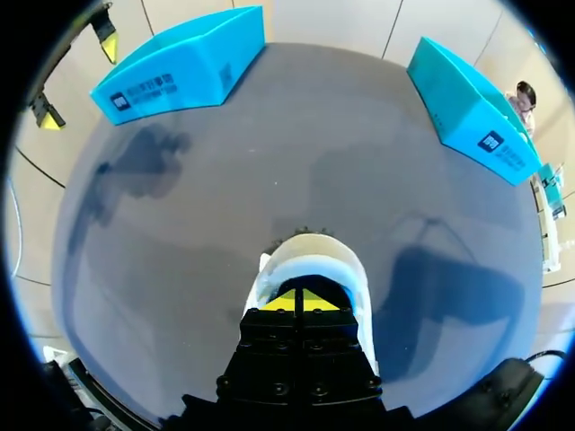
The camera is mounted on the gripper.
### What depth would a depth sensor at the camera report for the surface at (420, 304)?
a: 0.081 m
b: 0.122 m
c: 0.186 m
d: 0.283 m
c

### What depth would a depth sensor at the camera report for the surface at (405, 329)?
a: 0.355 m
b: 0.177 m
b

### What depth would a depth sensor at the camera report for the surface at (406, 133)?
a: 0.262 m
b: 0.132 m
a

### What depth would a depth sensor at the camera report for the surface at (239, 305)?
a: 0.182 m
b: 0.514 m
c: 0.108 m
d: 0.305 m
a

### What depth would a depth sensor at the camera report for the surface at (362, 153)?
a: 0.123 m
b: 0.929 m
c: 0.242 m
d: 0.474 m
c

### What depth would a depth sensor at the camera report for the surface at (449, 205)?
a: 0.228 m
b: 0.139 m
a

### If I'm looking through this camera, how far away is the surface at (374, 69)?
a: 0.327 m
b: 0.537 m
a

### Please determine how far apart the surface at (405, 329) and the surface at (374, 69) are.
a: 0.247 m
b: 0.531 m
b

